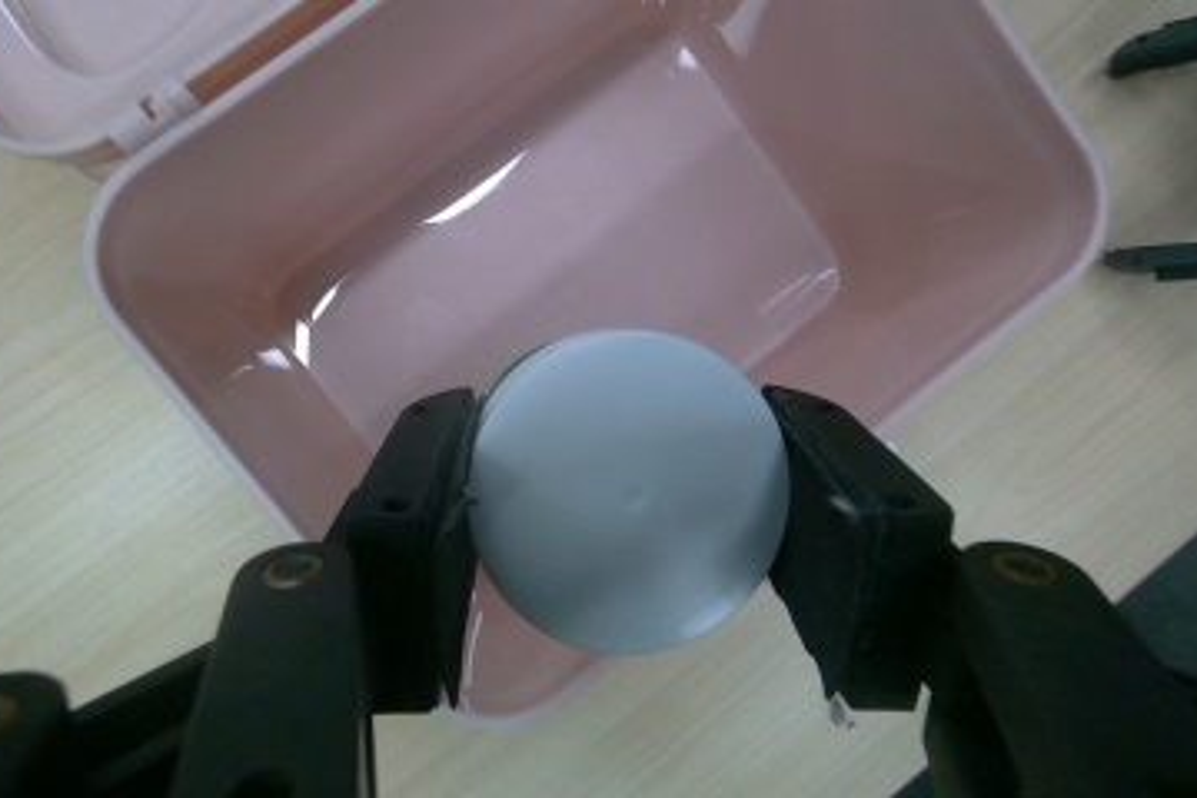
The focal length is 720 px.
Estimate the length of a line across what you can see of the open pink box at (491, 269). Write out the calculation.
Real size ≈ 24.0 cm
Edges: (88, 269), (1082, 269)
Size in pixels = 1082 - 88 = 994 px
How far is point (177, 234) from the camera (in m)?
0.192
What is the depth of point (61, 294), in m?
0.272
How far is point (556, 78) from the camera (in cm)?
29.2
